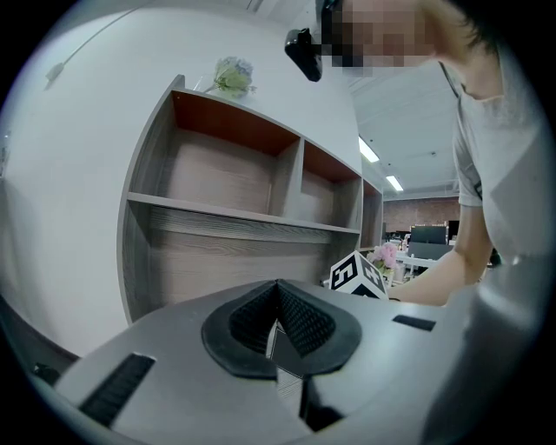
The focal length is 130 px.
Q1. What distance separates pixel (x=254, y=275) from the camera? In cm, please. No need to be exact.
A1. 38 cm.

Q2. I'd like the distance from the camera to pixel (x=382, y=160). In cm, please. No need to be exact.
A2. 249 cm.

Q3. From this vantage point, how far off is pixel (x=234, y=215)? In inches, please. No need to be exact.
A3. 8 in.

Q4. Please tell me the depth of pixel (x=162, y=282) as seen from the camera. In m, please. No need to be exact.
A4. 0.25 m.

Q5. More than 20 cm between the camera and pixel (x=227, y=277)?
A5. Yep.

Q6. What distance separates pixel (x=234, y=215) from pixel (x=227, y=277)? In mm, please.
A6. 222 mm.

